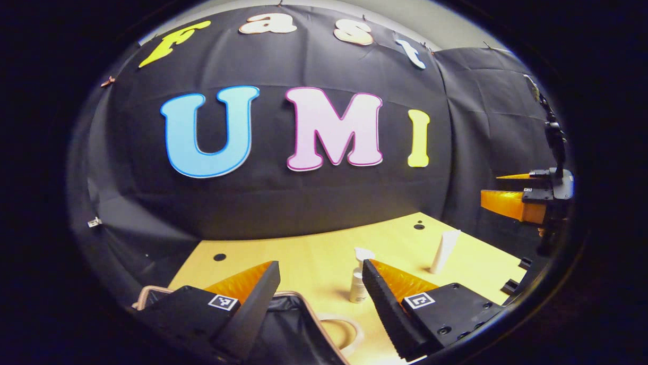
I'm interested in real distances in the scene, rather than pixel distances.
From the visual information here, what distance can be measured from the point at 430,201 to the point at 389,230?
0.349 meters

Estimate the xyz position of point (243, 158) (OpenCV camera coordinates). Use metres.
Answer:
(-0.243, -0.083, 0.479)

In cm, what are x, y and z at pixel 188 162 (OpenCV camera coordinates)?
(-42.9, -7.5, 41.3)

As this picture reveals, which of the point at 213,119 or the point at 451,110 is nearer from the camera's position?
the point at 213,119

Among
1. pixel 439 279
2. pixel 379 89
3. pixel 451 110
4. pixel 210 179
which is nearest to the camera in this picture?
pixel 439 279

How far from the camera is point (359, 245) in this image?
59.9 cm

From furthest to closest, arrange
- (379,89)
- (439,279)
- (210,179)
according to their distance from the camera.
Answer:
(379,89), (210,179), (439,279)

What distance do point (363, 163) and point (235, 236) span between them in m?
0.602

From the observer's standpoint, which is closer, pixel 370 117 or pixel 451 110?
pixel 370 117

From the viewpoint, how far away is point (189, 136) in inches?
15.32

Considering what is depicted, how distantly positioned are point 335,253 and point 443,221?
0.797 m

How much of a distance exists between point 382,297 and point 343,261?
0.487m

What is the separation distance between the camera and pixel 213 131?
42.1 cm

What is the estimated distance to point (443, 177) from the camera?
801 mm

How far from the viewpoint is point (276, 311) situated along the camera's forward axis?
10.40 inches

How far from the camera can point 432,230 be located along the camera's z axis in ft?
2.073

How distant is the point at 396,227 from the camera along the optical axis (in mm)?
705

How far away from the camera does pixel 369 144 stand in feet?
1.951

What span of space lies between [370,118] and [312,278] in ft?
2.083

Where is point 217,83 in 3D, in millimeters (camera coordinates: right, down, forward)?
(-338, -361, 374)

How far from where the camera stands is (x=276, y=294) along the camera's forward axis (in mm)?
286

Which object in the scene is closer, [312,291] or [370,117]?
[312,291]

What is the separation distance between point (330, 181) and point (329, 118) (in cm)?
24.8
